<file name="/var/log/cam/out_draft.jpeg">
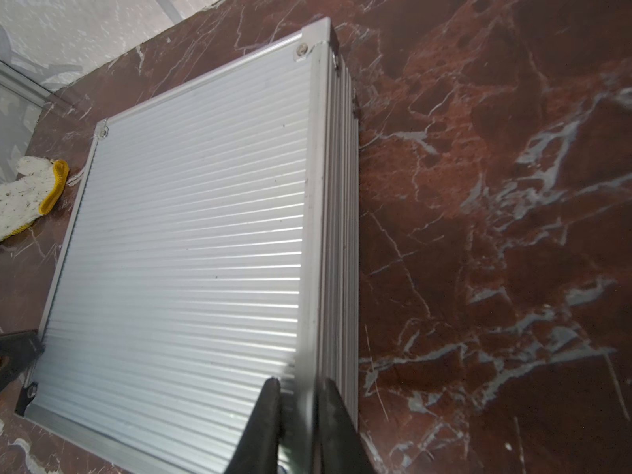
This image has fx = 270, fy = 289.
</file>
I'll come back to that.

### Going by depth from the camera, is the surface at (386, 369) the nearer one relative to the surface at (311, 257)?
no

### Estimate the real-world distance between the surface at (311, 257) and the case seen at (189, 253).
About 2.6 in.

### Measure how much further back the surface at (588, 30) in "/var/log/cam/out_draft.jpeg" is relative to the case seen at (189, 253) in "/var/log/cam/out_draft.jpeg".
Roughly 0.9 in.

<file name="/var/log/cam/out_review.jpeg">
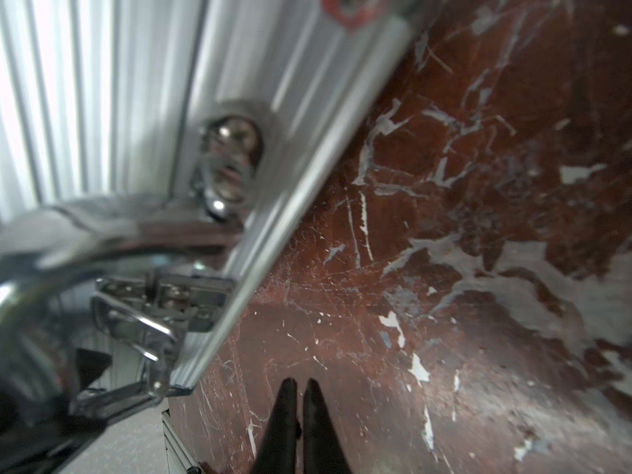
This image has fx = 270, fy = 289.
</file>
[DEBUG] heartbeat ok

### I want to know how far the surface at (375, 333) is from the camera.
Somewhere near 5.9 in.

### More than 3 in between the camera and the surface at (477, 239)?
yes

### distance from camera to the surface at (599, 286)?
Roughly 3.5 in.

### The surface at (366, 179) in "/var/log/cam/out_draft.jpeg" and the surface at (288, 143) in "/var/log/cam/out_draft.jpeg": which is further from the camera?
Probably the surface at (366, 179) in "/var/log/cam/out_draft.jpeg".

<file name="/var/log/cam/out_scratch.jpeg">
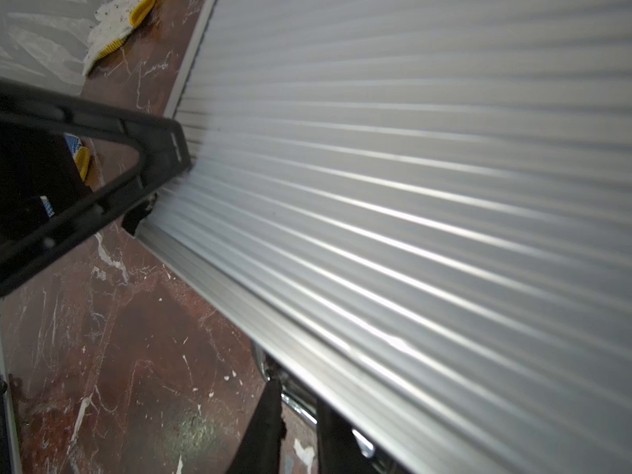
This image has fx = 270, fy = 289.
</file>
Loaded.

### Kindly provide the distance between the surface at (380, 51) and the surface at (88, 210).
Close to 3.6 in.

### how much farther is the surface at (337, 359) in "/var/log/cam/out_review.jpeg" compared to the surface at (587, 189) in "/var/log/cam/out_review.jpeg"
It's 3.3 in farther away.

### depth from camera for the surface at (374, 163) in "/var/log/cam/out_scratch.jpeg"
It's 2.3 in away.

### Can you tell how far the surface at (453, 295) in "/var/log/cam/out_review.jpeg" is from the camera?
The surface at (453, 295) in "/var/log/cam/out_review.jpeg" sits about 4.7 in away.

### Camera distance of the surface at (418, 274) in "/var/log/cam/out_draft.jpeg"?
The surface at (418, 274) in "/var/log/cam/out_draft.jpeg" sits about 5.9 in away.

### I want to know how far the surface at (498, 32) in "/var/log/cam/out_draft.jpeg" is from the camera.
Roughly 6.6 in from the viewpoint.

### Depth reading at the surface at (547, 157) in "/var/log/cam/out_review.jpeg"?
It's 3.7 in away.

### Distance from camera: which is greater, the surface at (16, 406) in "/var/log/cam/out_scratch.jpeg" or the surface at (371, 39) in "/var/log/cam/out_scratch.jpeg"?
The surface at (16, 406) in "/var/log/cam/out_scratch.jpeg" sits farther back.

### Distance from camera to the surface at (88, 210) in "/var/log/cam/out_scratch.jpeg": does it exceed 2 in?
yes

